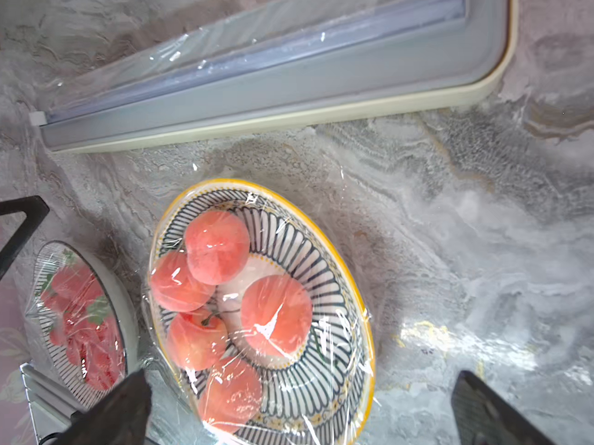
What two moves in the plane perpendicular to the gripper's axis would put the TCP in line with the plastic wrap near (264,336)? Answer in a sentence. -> Shift 22 millimeters to the left and 67 millimeters down.
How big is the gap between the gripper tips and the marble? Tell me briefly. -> 144 millimeters in a straight line.
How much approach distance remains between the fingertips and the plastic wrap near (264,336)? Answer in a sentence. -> It's 82 millimeters.
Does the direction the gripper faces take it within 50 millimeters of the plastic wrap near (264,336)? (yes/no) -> No
